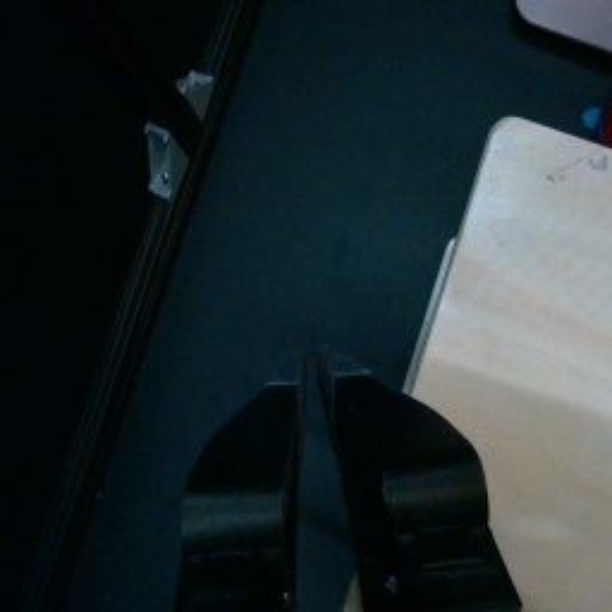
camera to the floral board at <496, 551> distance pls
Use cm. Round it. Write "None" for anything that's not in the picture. None
Looking at this photo, would you say the spot at <149, 130> is nearer to the camera than the board at <512, 311>? Write "None" for anything that's not in the picture. no
